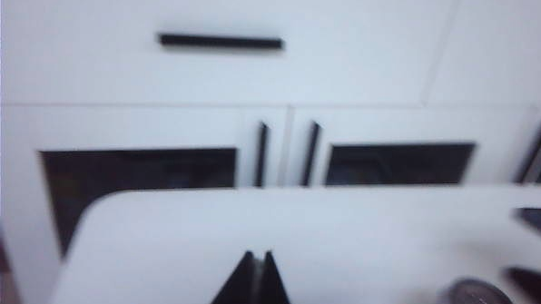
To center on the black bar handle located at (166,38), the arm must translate left.
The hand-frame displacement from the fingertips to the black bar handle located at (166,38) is 14.8 cm left, 9.0 cm down and 39.1 cm forward.
